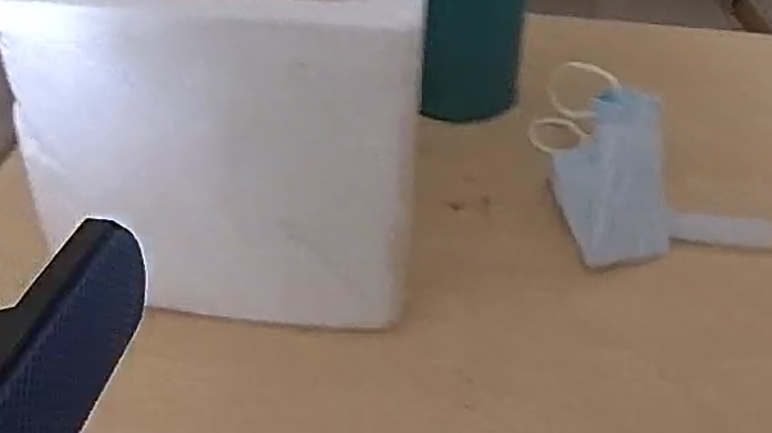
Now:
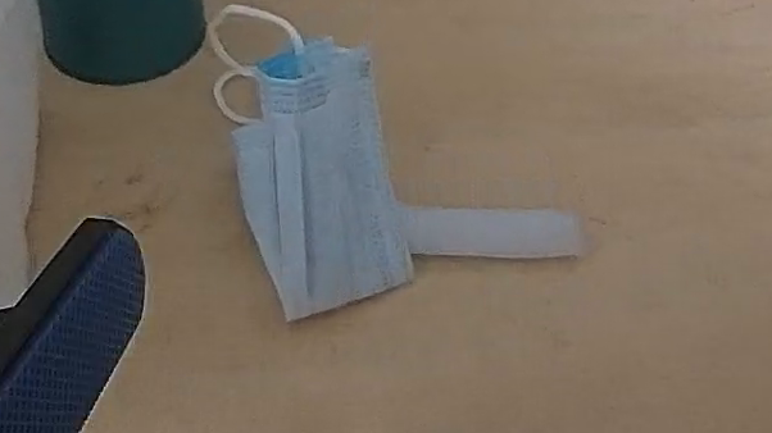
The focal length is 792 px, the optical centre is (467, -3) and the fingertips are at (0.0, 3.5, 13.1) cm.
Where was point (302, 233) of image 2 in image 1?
[610, 206]
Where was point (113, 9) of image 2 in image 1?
[462, 68]
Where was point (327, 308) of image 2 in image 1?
[614, 262]
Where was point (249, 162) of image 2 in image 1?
[565, 171]
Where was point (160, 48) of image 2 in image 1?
[484, 101]
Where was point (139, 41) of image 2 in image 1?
[468, 95]
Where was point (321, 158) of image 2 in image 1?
[628, 164]
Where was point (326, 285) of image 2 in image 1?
[617, 246]
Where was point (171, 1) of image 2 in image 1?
[495, 70]
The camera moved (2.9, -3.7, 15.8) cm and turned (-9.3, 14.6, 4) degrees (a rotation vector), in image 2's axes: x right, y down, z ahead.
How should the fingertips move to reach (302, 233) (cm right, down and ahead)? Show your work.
In image 1: (610, 206)
Lens distortion: small
Corrected for the turn = (610, 206) rotated by (9.3, -14.6, -4) degrees = (414, 67)
Disparity in y = 67 - 233 = -166 px
Pixels from centre = 67 - (-3) = 70 px
Depth = (focal length · move down - pixels from centre · move ahead) / disparity = (792 · (-3.7) - 70 · 15.8) / (-166) = (-2930.4 - 1106) / (-166) = -4036.4 / (-166) = 24.3 cm
Right of the camera ≈ -5.3 cm
Down from the camera ≈ 7.6 cm
Offset = (right, down, depth) - fingertips = (-5.3, 7.6, 24.3) - (0.0, 3.5, 13.1) = (-5.3, 4.1, 11.2) cm
If I closed now, would that point be between the fingertips? no
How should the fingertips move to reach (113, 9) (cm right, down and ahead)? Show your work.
In image 1: (462, 68)
Lens distortion: too large to triangulate
Estimated depth ≈ 32.6 cm
Right of the camera ≈ -15.7 cm
Down from the camera ≈ 0.5 cm
Offset = (right, down, depth) - fingertips = (-15.7, 0.5, 32.6) - (0.0, 3.5, 13.1) = (-15.7, -3.0, 19.5) cm
If I closed now, would that point be between the fingertips? no
